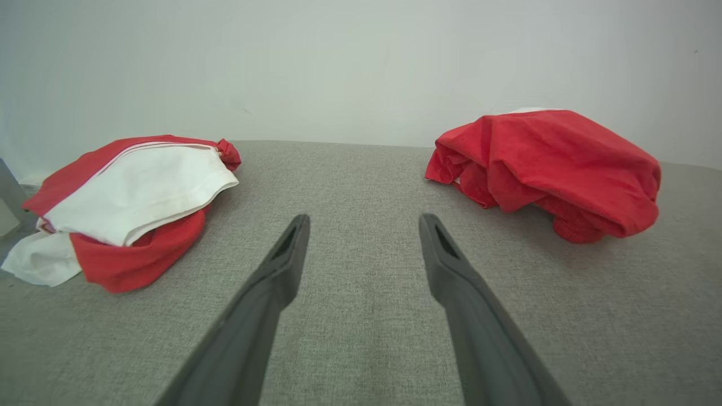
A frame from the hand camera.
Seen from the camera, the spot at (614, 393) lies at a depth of 0.143 metres.
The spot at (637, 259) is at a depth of 0.216 metres.
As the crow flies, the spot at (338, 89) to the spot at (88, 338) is 0.495 metres.
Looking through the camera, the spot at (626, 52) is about 0.483 metres away.
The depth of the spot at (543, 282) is 0.197 metres.
